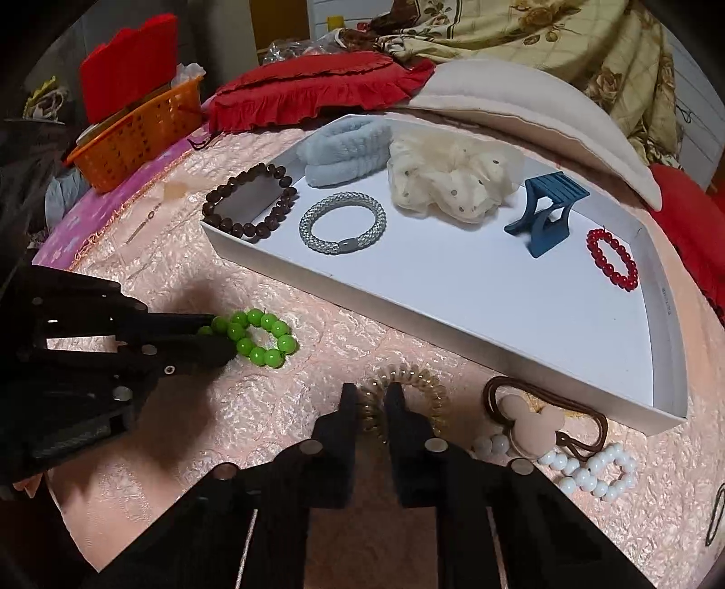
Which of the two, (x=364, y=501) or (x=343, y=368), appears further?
(x=343, y=368)

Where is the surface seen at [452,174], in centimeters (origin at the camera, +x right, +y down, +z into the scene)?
(6.0, -10.1, 16.6)

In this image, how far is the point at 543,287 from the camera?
15.4cm

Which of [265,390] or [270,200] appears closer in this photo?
[265,390]

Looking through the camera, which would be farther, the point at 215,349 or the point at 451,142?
the point at 451,142

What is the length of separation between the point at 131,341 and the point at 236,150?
0.30 metres

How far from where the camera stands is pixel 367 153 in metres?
0.20

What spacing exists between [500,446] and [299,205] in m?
0.20

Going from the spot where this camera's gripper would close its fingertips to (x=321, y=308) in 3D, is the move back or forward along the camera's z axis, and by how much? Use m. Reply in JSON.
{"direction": "forward", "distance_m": 0.021}

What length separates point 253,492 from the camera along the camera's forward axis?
0.06 meters

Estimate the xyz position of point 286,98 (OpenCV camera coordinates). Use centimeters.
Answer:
(-10.0, -28.4, 26.0)

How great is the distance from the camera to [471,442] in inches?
4.40

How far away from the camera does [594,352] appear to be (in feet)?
0.42

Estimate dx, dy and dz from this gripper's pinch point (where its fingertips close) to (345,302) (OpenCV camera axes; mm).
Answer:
(-11, -46, 11)

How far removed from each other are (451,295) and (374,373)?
0.06 m

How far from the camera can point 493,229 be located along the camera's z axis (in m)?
0.18

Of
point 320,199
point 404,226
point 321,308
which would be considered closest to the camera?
point 321,308

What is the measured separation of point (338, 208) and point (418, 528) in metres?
0.20

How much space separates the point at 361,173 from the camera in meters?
0.21

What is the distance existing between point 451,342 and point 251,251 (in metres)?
0.12

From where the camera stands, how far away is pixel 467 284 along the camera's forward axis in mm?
156

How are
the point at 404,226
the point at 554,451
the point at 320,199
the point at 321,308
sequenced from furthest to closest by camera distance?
the point at 320,199, the point at 404,226, the point at 321,308, the point at 554,451

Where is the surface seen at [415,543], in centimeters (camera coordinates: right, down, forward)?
(2.1, 9.4, 8.9)

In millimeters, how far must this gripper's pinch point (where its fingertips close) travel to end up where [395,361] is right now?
22

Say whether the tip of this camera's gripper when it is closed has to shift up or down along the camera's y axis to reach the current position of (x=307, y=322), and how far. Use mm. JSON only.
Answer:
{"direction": "up", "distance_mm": 36}

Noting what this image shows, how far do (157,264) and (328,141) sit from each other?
0.17 meters

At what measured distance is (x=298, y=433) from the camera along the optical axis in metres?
0.12
